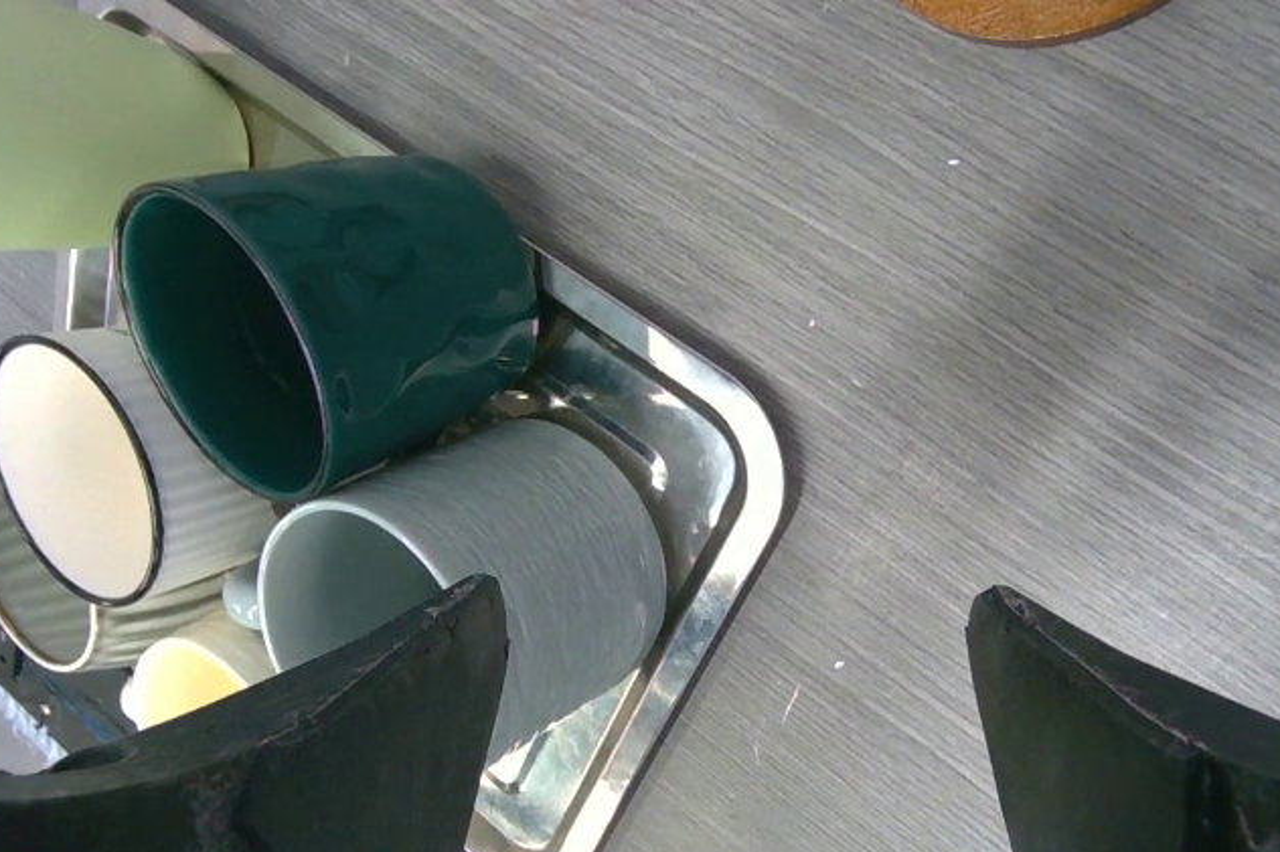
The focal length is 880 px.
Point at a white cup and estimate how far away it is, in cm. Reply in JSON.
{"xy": [140, 521], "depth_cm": 26.2}
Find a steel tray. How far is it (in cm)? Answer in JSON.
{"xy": [616, 379], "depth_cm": 28.6}
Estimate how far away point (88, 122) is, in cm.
27.7
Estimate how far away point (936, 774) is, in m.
0.276
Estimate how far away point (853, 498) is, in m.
0.262
